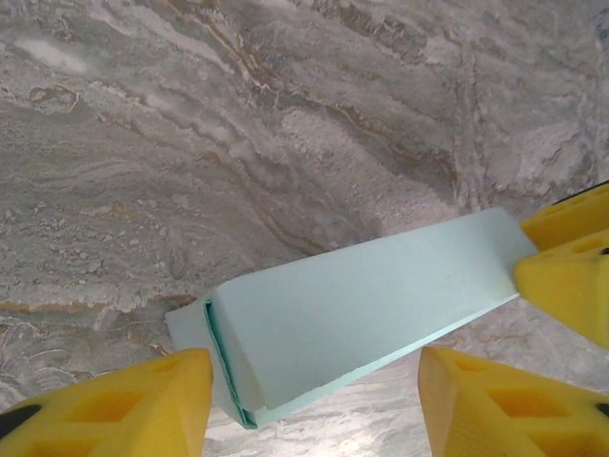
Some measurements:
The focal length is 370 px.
**depth of the paper box at column 362, row 305**
about 12.6 cm

**Work out how far the paper box at column 362, row 305 is from point column 331, row 219.**
about 14.0 cm

**From where this photo was taken, how far away is point column 472, row 209?**
about 33.0 cm

**Compute the depth of point column 42, row 255 in camera coordinates.**
about 18.1 cm

**Which is closest to the camera between point column 432, row 332 and point column 331, row 219?**
point column 432, row 332

**I'd like to know the distance between point column 580, row 230 and point column 251, row 161.**
about 18.7 cm

